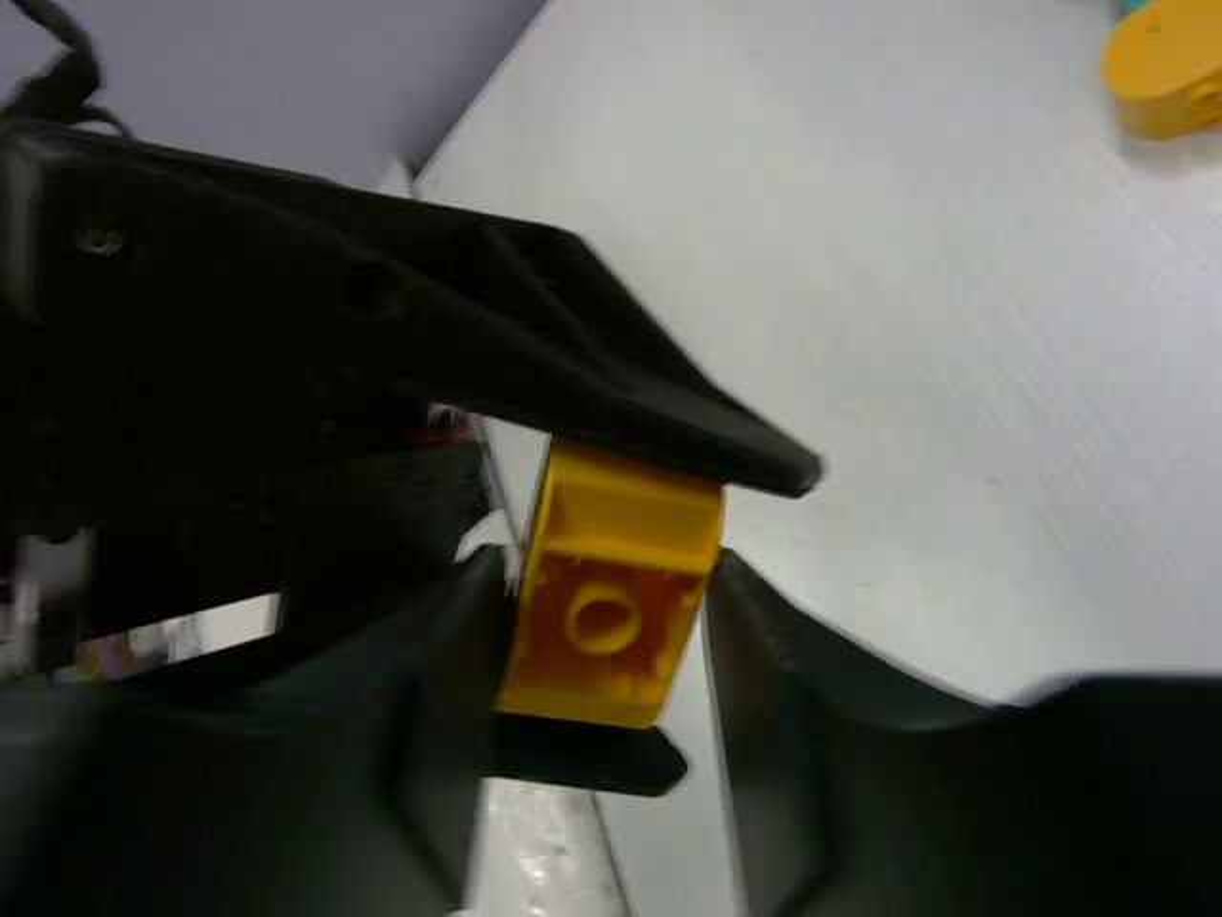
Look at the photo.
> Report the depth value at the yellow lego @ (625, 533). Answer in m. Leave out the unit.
0.128
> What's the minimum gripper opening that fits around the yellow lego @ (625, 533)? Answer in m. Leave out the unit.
0.031
